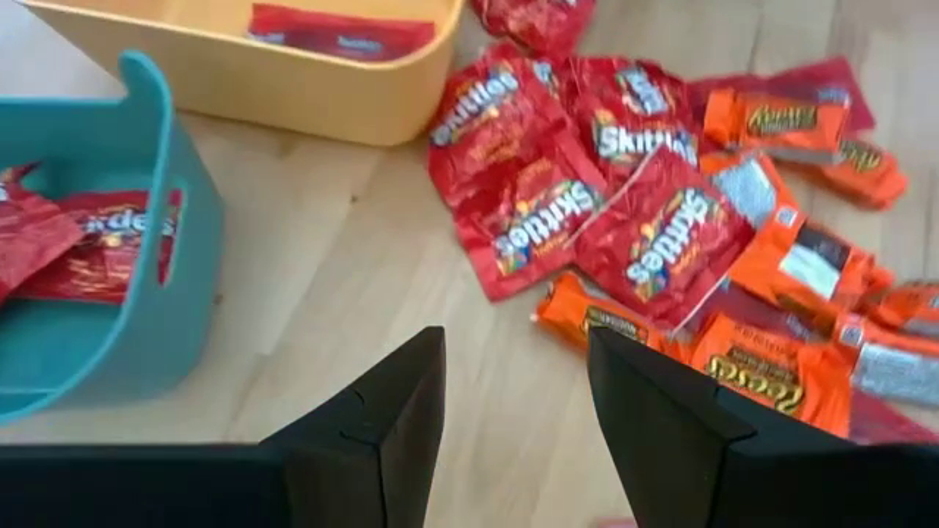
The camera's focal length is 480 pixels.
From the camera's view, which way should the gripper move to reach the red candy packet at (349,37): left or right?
Left.
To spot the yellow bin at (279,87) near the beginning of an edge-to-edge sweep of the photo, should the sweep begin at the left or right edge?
Left.
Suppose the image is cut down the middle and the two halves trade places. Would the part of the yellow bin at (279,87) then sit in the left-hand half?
No.
